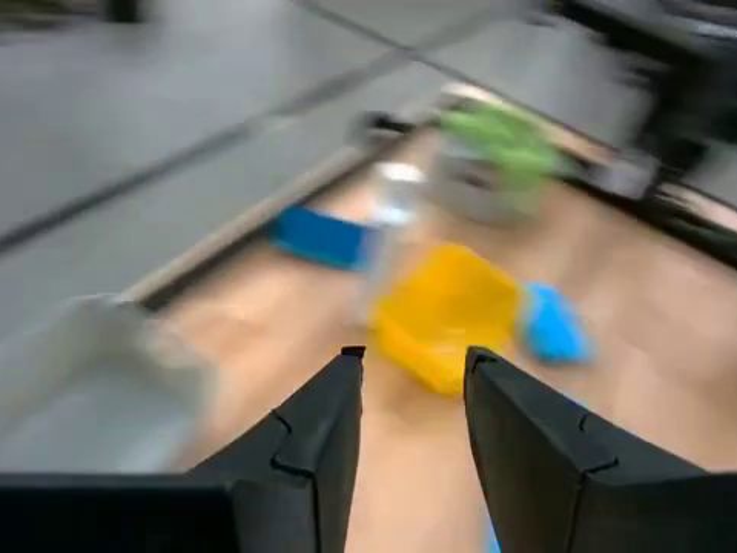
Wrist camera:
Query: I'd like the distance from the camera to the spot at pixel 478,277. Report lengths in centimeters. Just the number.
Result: 55.3
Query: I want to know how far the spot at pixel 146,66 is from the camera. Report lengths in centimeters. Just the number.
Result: 241.5
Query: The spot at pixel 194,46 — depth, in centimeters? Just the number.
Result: 264.3
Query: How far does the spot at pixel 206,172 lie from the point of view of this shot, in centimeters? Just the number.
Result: 196.7
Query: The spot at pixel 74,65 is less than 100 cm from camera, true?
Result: No
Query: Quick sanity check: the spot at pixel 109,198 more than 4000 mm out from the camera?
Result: No
